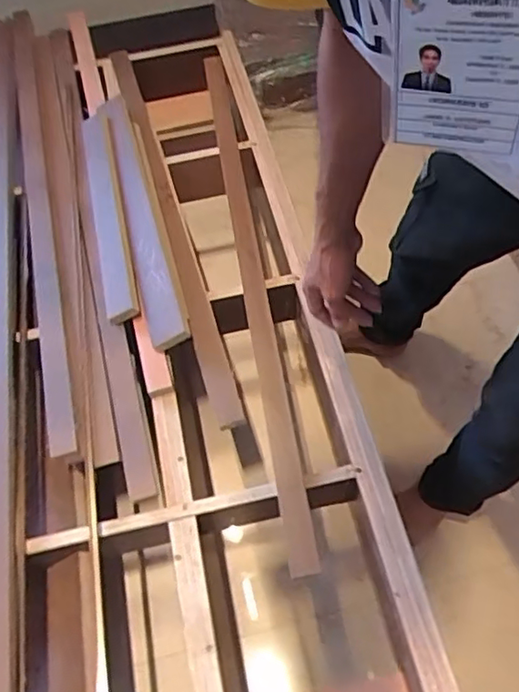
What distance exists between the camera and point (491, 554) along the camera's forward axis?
1096mm

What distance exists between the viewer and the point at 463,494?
0.964m

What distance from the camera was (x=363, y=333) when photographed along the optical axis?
1198mm

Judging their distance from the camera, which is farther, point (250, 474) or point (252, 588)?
point (250, 474)

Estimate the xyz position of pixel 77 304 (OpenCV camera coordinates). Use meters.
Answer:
(-0.314, -0.072, 1.020)

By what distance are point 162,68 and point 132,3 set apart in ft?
1.415

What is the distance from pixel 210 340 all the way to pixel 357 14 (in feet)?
2.260

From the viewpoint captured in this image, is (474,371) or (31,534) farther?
(474,371)

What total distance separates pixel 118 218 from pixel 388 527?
0.712m

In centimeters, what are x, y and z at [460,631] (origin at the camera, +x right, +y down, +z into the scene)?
(34.9, 49.6, 103.0)

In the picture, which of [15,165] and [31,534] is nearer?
[31,534]

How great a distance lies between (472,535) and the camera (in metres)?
1.114

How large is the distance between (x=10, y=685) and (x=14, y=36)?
1351 mm

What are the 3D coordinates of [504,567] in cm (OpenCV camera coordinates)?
(44.8, 40.4, 107.9)

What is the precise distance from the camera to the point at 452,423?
4.065ft

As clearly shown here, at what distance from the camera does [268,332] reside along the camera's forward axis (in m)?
0.972

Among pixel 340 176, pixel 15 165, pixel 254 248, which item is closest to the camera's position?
pixel 340 176

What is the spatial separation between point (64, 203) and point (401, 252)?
0.659 metres

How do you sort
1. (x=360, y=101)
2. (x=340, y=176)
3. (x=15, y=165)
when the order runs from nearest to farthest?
1. (x=360, y=101)
2. (x=340, y=176)
3. (x=15, y=165)

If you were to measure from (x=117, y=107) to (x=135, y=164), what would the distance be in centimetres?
18.3

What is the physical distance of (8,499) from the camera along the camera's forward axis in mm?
912

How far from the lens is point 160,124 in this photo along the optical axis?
133.6 centimetres

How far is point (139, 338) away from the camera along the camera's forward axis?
97.3 centimetres
